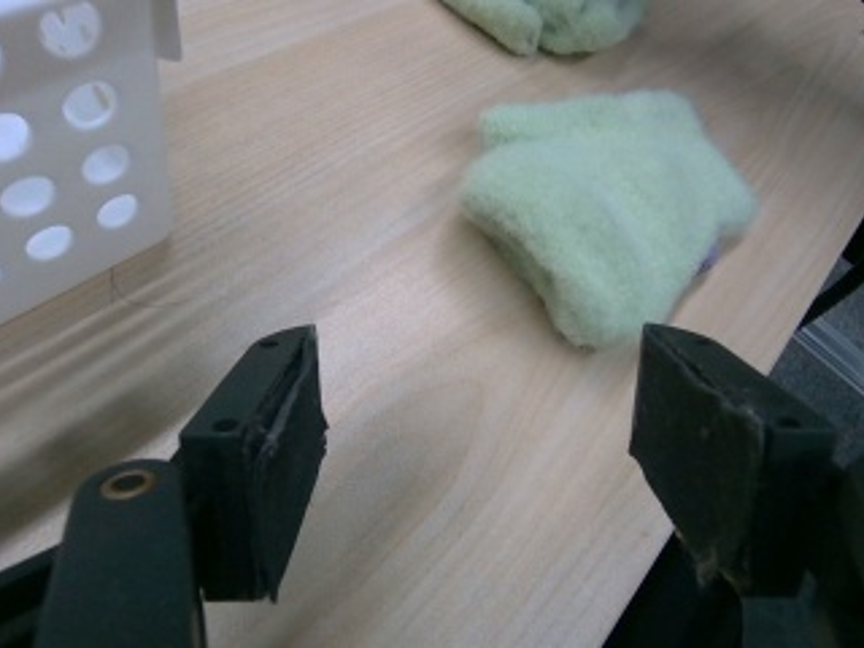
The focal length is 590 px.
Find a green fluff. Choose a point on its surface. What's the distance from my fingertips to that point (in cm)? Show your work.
Where the fingertips would meet: at (484, 363), depth ≈ 11.4 cm
Green fluff: at (608, 195), depth ≈ 17.5 cm
Ahead = object depth − fingertip depth = 17.5 − 11.4 = 6.1 cm
Right of the fingertips ≈ 4.2 cm
Down from the fingertips ≈ -4.6 cm
Straight-line distance = √(ahead² + right² + down²) = √(6.1² + 4.2² + (-4.6)²) = 8.7 cm
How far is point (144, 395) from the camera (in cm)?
13.3
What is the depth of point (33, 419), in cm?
12.4
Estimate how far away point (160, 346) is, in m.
0.139
